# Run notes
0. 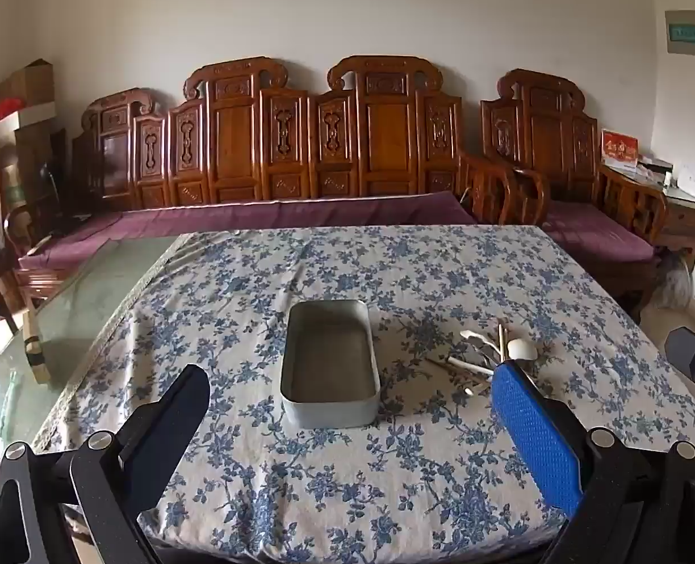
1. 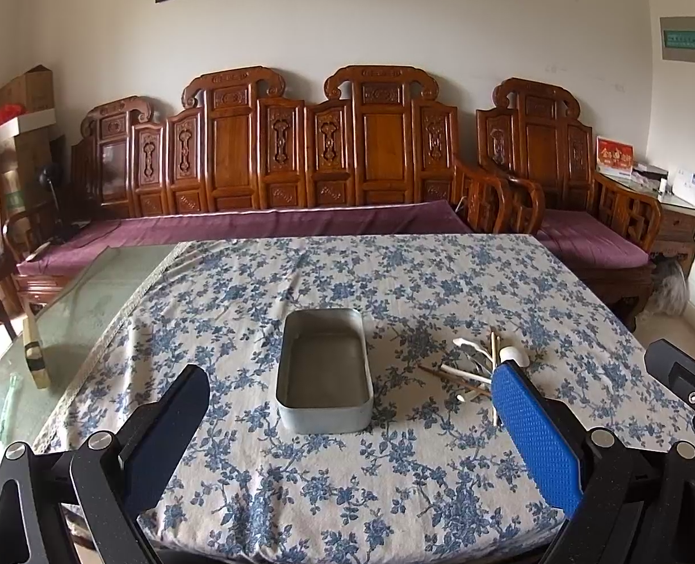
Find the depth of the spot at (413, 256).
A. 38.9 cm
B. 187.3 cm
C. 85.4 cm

C

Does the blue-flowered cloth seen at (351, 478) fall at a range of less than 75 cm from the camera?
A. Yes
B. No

A

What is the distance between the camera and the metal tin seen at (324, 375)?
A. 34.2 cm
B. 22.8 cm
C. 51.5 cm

C

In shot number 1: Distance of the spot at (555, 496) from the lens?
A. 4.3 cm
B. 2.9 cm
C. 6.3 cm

C

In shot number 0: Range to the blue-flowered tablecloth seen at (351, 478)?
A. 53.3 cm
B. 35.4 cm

B

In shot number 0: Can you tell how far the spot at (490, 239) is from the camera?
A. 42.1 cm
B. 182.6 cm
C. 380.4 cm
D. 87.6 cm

D

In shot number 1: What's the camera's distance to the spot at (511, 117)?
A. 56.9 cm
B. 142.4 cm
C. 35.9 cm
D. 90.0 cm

B

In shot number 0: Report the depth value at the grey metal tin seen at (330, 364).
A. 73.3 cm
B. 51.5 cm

B

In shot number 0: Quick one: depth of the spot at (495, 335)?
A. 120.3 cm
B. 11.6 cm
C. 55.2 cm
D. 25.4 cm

C

